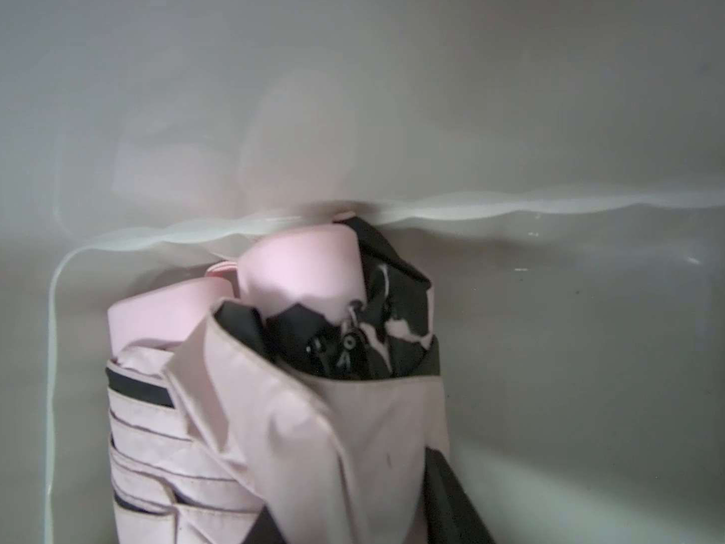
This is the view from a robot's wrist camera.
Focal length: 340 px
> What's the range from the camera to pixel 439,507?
Roughly 7.1 cm.
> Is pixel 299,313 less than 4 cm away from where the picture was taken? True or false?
False.
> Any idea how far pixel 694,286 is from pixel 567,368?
Roughly 5.0 cm.
